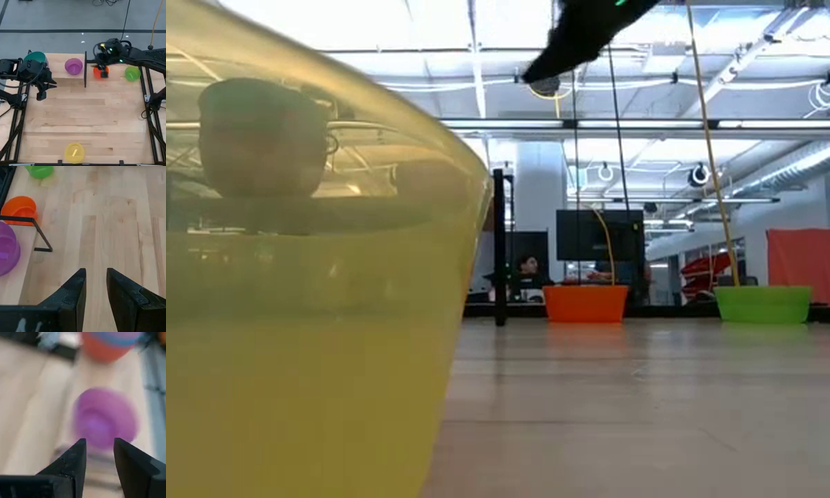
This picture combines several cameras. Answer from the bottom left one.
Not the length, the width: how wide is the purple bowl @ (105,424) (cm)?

12 cm

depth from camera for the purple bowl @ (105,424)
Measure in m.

0.30 m

